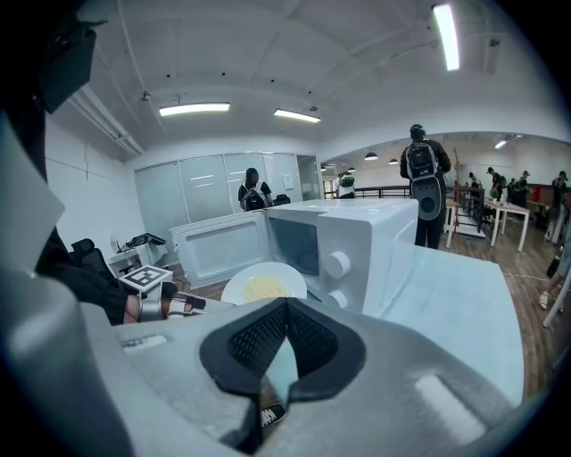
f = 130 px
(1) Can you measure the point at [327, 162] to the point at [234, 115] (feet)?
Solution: 11.3 feet
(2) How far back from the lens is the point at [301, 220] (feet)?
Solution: 1.1 feet
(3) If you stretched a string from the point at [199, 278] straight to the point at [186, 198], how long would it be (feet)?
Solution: 10.3 feet
